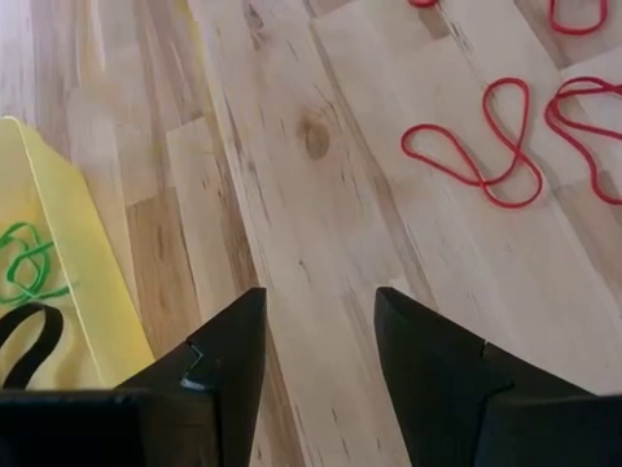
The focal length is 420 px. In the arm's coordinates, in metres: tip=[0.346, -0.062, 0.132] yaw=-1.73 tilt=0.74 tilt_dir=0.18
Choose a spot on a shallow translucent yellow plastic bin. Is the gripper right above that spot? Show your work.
Shallow translucent yellow plastic bin: pixel (4, 182)
Where the gripper would land: (383, 352)
Offset right in the picture: about -0.279 m
Offset up in the picture: about 0.131 m
Picture right, in the arm's axes = (cos(yaw), sin(yaw)) = (cos(-1.73), sin(-1.73)) = (-0.159, -0.987)
Picture up, in the arm's axes = (-sin(yaw), cos(yaw)) = (0.987, -0.159)
Move = offset right * picture right + offset up * picture up = -0.279 * (-0.159, -0.987) + 0.131 * (0.987, -0.159) = (0.174, 0.255) m
New position = tip + move = (0.346, -0.062) + (0.174, 0.255) = (0.520, 0.193) m
Distance to move = sqrt(0.174^2 + 0.255^2) = 0.309 m
Lined up (within 0.02 m)? 0.309 >= 0.02, so no
